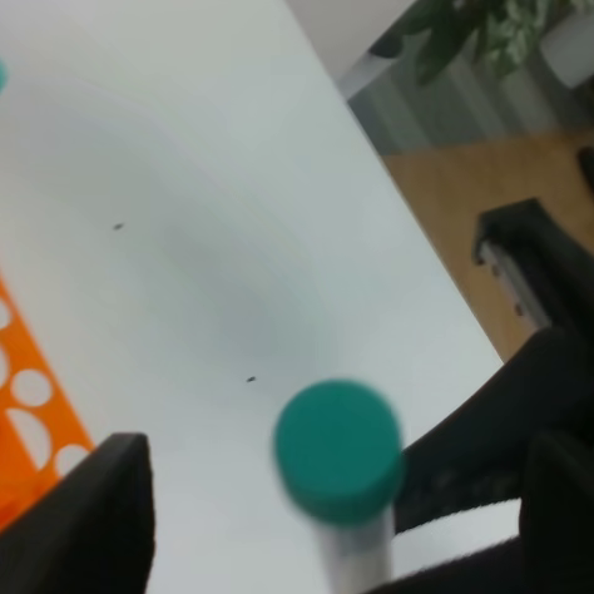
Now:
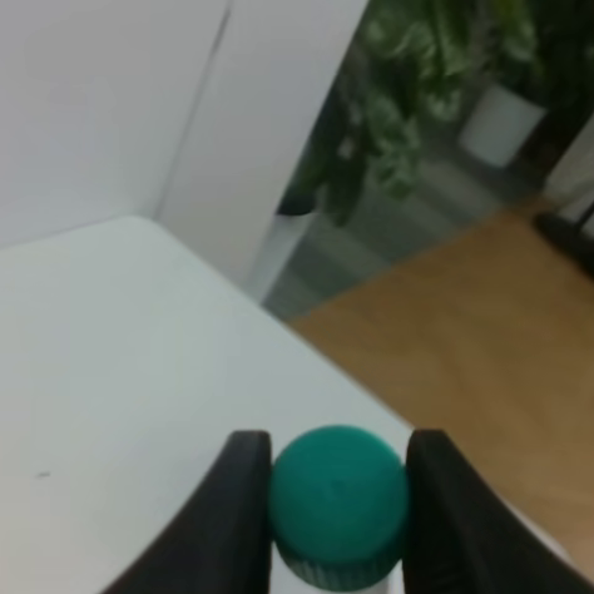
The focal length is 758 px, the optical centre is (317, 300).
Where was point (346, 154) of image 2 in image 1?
[457, 7]
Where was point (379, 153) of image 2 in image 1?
[502, 16]
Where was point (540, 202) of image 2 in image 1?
[592, 137]
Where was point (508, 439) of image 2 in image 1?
hidden
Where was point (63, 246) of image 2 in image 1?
out of view
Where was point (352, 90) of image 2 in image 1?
out of view
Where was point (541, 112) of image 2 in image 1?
out of view
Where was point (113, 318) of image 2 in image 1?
[228, 82]
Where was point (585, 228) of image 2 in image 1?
out of view
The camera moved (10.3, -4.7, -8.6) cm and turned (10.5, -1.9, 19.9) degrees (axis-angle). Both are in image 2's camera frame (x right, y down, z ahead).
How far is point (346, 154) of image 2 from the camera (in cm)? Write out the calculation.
In image 1: (457, 7)
Lens distortion: small
Without the rotation = (457, 7) rotated by (-10.5, 1.9, -19.9) degrees = (394, 122)
Disparity in x = 394 − 346 = 48 px
Pixels from centre = 394 − 317 = 77 px
Depth = (focal length × move right − pixels from centre × move ahead) / disparity = (758 × 10.3 − 77 × (-8.6)) / 48 = (7807.4 − (-662.2)) / 48 = 8469.6 / 48 = 176.5 cm
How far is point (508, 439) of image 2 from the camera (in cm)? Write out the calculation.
In image 1: hidden, so can't triangulate
Depth ≈ 225.5 cm
